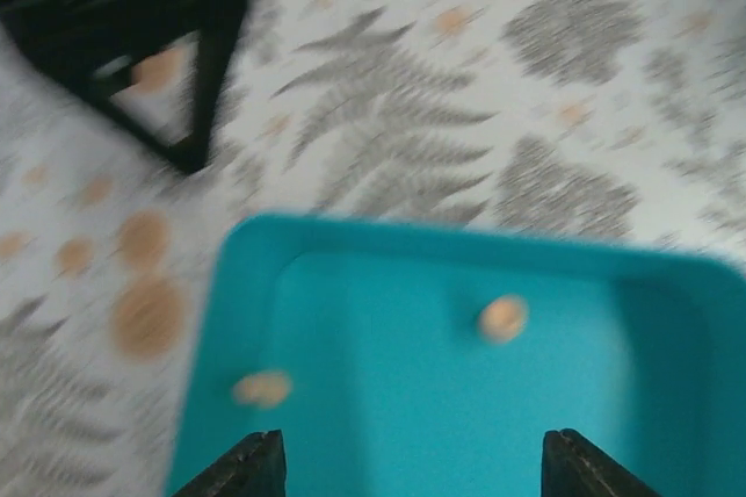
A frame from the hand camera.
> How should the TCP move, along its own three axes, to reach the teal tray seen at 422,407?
Right by 0.5 cm, down by 6.8 cm, forward by 9.8 cm
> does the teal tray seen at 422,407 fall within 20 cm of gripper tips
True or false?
True
